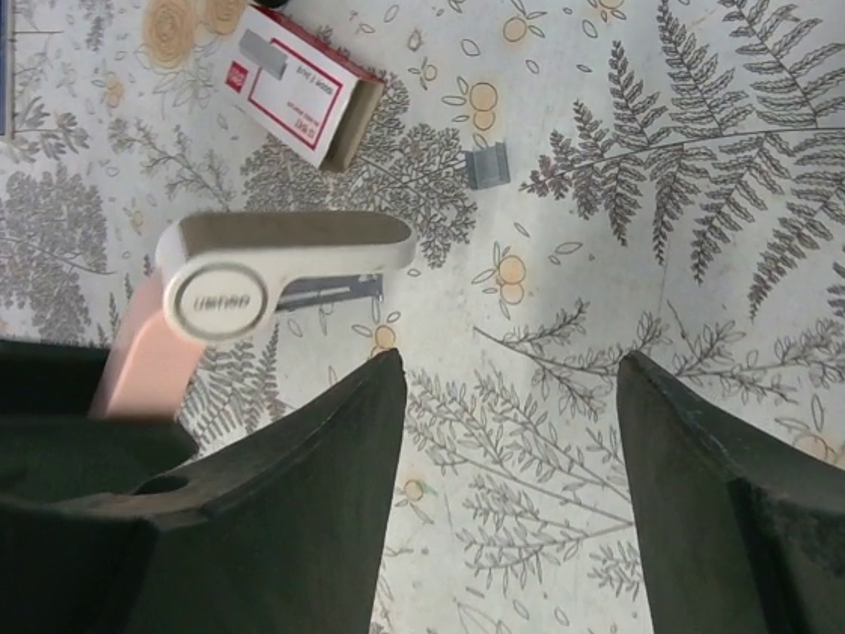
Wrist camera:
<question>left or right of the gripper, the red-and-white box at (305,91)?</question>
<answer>Left for the red-and-white box at (305,91).</answer>
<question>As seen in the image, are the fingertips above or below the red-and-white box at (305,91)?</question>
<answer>The fingertips appear below the red-and-white box at (305,91) in the image.</answer>
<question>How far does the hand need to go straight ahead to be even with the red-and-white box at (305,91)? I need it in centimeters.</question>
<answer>12.8 centimeters in the pointing direction.</answer>
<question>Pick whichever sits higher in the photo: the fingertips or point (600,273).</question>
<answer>Point (600,273) is higher in the photo.</answer>
